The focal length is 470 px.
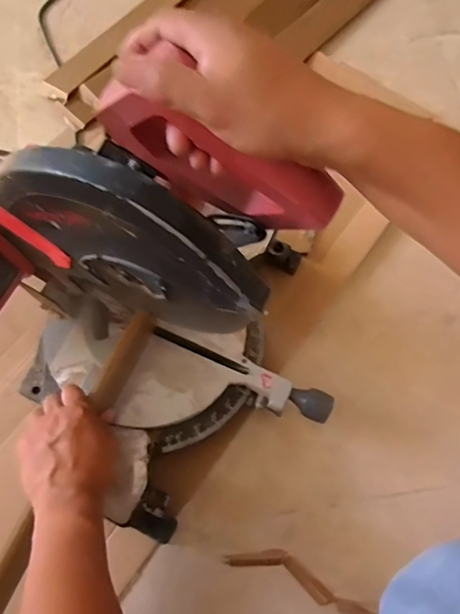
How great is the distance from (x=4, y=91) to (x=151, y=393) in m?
0.618

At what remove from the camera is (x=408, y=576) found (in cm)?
29.9

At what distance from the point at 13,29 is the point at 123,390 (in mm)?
718

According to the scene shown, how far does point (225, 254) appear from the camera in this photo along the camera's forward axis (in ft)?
1.095

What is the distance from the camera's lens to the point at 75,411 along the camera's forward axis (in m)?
0.461

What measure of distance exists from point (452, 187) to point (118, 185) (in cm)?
20.0

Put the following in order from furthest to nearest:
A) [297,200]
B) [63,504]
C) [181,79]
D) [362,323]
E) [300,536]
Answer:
[362,323]
[300,536]
[63,504]
[297,200]
[181,79]

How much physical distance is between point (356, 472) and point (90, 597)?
42.0 cm

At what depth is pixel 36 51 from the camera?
2.728 ft

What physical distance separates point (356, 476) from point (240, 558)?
0.610ft

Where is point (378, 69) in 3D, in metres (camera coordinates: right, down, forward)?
(0.267, -0.428, 0.877)

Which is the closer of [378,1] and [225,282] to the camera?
[225,282]

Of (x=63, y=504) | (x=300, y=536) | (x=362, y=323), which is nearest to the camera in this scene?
(x=63, y=504)

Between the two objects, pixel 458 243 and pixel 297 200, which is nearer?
pixel 458 243

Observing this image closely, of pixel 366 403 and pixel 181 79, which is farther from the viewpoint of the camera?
pixel 366 403

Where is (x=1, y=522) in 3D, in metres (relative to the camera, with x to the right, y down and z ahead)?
(-0.301, 0.284, 0.591)

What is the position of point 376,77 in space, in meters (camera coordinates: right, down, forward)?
(0.261, -0.412, 0.874)

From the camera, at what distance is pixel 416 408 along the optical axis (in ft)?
2.131

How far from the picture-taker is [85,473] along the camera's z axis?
1.413ft

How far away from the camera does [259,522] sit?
0.602 metres

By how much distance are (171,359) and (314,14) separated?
677 millimetres

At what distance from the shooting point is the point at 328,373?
655 millimetres

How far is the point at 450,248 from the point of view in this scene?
0.304 meters
